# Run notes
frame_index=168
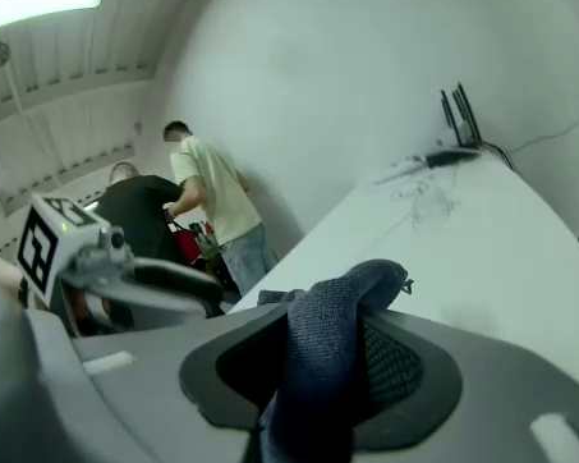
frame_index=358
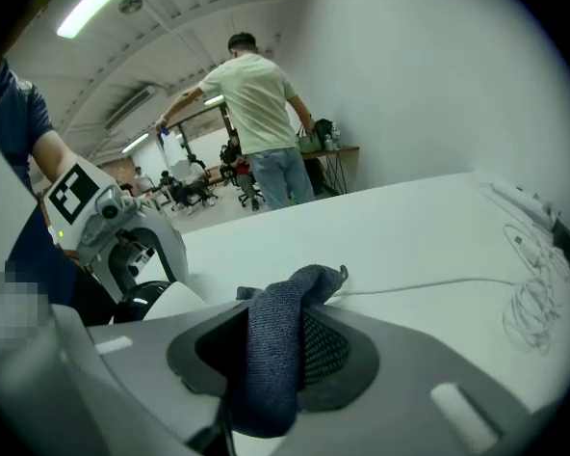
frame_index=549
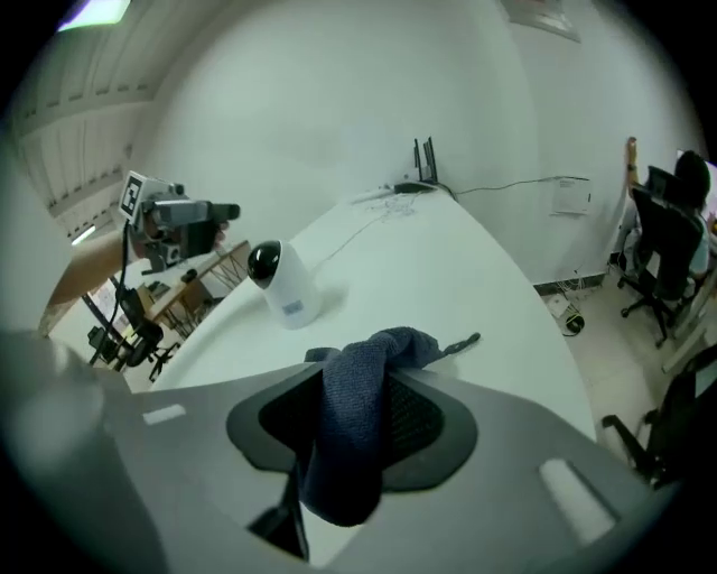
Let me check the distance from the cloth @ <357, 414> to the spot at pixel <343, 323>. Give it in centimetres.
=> 12.1
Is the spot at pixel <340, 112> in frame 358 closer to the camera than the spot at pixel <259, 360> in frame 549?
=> No.
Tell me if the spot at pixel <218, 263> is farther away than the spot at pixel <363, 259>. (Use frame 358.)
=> Yes.
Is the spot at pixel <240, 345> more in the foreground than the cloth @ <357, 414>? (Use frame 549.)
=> No.
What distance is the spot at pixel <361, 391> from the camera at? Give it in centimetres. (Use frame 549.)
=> 8.0
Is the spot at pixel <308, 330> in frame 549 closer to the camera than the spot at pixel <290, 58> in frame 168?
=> Yes.
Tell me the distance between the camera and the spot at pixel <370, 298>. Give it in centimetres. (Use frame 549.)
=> 21.4
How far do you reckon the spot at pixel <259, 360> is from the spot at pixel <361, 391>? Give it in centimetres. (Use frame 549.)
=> 15.7
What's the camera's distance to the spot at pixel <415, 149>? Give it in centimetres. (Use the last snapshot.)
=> 74.4
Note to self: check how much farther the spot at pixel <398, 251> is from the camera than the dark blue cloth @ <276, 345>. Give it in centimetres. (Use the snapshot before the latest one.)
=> 9.6
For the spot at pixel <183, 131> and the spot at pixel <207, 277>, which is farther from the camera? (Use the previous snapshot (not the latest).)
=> spot at pixel <183, 131>
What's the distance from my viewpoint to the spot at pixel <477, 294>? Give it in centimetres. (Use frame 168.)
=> 13.8
